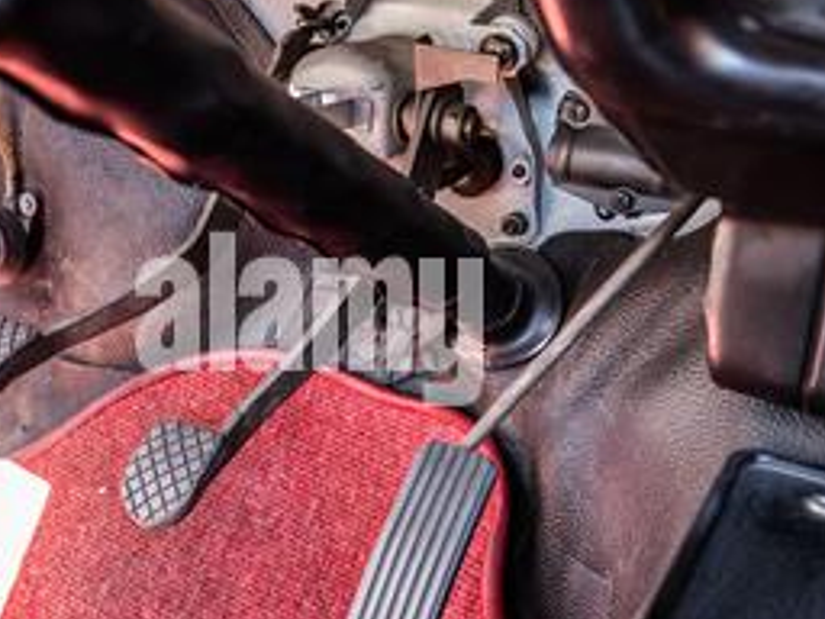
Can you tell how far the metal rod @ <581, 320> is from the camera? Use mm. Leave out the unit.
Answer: 941
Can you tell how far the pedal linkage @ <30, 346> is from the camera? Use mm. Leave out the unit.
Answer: 1251
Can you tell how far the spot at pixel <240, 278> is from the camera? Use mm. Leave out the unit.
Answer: 1240
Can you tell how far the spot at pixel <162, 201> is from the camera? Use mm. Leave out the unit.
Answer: 1262
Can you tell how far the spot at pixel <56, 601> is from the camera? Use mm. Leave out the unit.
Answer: 1160
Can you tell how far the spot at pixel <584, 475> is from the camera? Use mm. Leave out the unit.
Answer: 1054
